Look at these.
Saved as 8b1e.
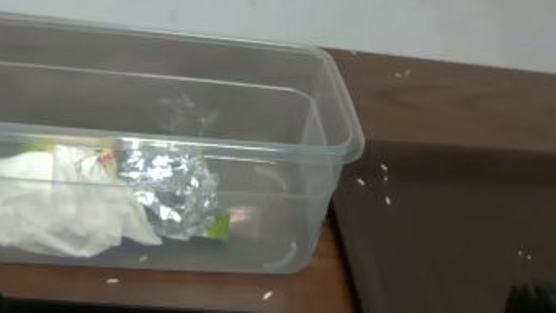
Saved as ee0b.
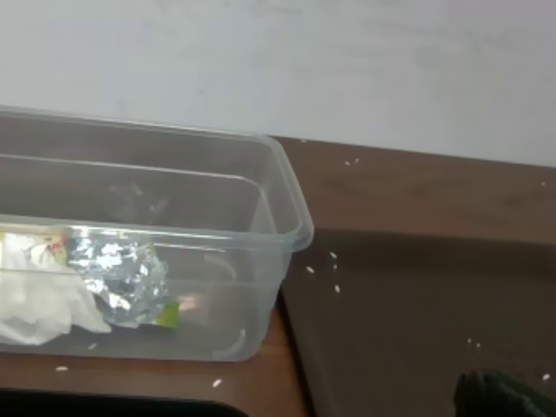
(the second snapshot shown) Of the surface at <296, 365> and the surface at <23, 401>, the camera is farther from the surface at <296, 365>.
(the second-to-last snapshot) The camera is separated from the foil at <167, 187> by 272 mm.
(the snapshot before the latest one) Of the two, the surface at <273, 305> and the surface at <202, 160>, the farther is the surface at <273, 305>.
